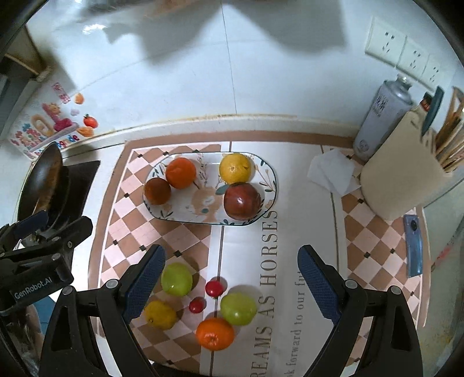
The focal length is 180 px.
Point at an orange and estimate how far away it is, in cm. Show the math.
Pixel: (181, 170)
Edge pixels: (169, 184), (191, 162)
Apparent span = √((191 − 169)² + (184 − 162)²) = 31 px
Real span ≈ 6.2 cm
Distance from the camera = focal length × real span ÷ apparent span = 180 × 6.2 ÷ 31 = 36.0 cm
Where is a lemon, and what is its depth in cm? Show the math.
Pixel: (235, 166)
Edge pixels: (219, 170), (250, 166)
Apparent span = √((250 − 219)² + (170 − 166)²) = 31 px
Real span ≈ 5.9 cm
Distance from the camera = focal length × real span ÷ apparent span = 180 × 5.9 ÷ 31 = 34.3 cm
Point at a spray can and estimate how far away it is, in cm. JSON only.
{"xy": [368, 143], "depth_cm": 32.2}
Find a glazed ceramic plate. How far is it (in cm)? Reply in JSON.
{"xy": [199, 203], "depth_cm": 36.0}
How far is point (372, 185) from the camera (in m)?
0.30
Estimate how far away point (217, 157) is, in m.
0.39
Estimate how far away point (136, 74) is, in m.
0.28
